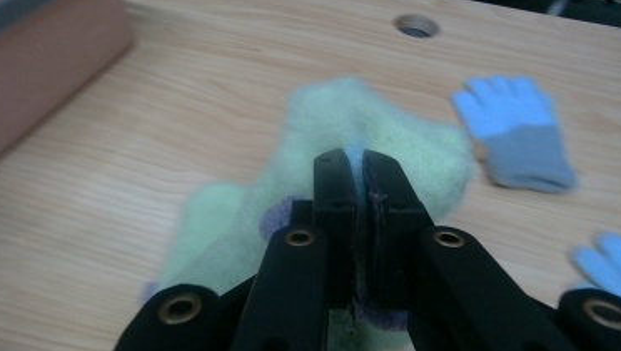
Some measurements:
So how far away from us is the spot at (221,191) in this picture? 22.3 cm
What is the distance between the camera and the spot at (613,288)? 20.5 cm
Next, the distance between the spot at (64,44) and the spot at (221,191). 17.4 cm
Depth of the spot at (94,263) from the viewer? 21.2 cm
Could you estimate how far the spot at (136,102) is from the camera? 29.6 cm
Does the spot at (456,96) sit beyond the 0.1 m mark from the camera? yes
